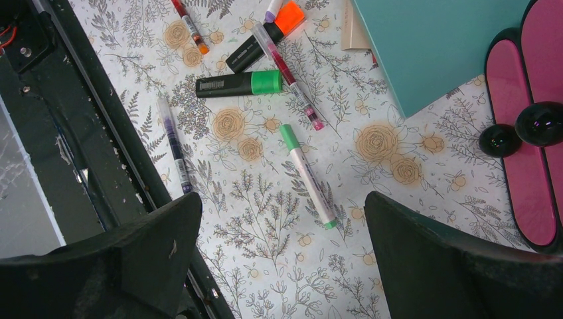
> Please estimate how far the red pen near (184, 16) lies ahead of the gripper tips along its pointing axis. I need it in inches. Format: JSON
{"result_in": 12}
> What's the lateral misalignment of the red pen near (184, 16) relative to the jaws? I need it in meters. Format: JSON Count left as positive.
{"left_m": 0.13}
